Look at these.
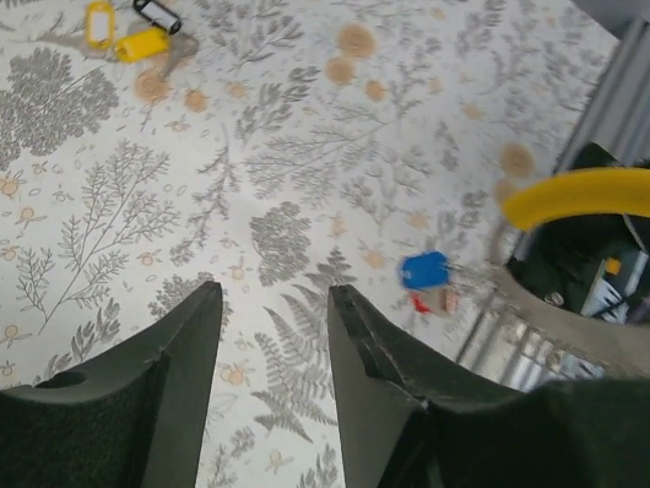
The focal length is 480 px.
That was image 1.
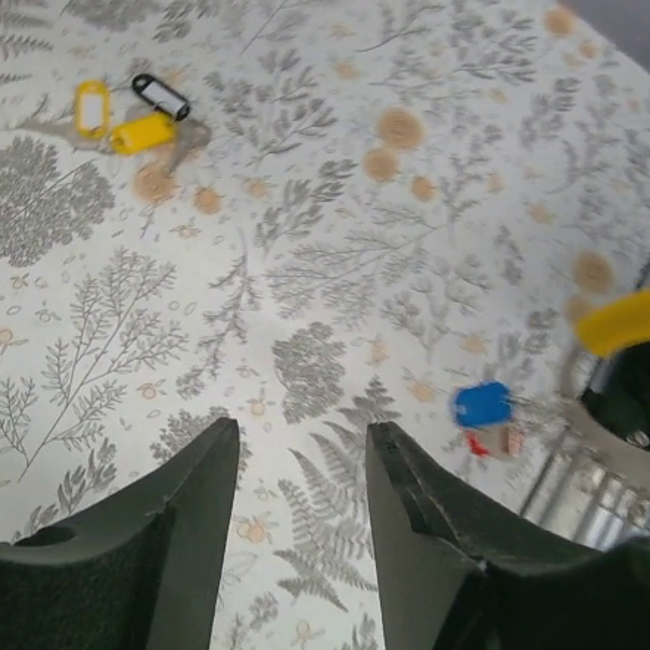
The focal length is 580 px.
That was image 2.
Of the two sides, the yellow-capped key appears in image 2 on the left.
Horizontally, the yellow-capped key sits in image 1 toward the left.
